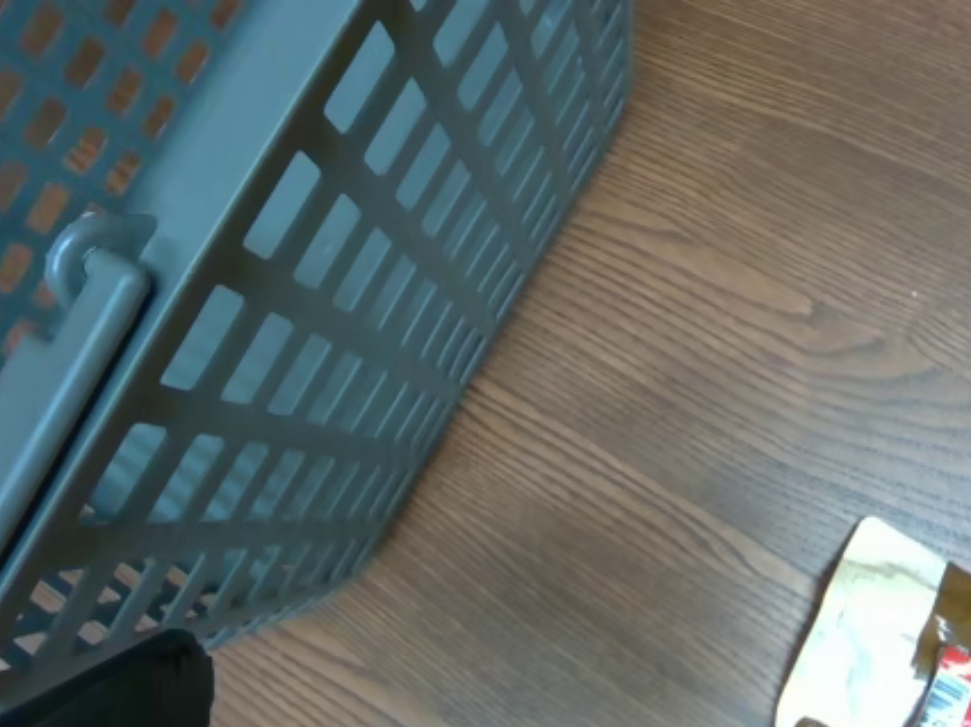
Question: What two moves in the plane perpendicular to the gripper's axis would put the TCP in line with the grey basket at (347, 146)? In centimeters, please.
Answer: 5.9 centimeters left; 5.1 centimeters up.

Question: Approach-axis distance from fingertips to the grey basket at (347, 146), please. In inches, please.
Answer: Approximately 4.8 inches.

